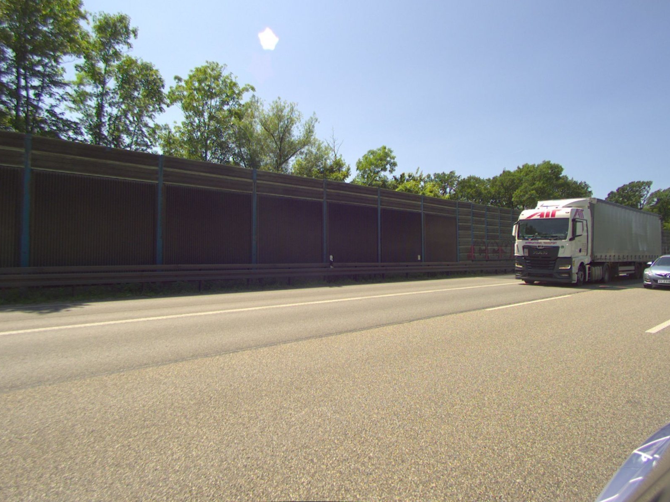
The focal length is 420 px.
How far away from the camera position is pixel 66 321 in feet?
27.1

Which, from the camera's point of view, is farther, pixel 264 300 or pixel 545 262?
pixel 545 262

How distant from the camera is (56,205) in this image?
40.9ft

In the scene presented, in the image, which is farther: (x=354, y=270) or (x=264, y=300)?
(x=354, y=270)

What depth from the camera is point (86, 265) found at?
13.0 m

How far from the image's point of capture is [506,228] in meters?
32.9

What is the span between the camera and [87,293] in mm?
12628

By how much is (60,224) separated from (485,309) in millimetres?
12698

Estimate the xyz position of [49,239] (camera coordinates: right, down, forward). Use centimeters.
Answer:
(-876, -33, 1231)

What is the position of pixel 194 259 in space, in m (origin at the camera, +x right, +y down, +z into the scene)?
(-5.36, 0.33, 15.50)

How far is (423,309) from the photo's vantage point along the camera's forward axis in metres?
10.6

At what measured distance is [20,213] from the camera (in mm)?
11889

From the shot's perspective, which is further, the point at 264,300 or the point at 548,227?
the point at 548,227

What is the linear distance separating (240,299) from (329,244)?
853 centimetres

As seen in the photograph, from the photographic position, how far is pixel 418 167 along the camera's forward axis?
102 ft

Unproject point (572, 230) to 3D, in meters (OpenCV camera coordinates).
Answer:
(10.14, -0.86, 18.39)

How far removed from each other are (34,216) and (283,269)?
9.37 meters

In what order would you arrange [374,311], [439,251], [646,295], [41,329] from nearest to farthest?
[41,329]
[374,311]
[646,295]
[439,251]

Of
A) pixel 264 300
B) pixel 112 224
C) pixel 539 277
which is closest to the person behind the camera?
pixel 264 300

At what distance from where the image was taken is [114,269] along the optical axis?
12612mm

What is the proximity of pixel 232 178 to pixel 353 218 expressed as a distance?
7038 mm

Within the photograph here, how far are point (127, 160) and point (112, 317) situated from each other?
286 inches

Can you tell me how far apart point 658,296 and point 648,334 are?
8669 mm
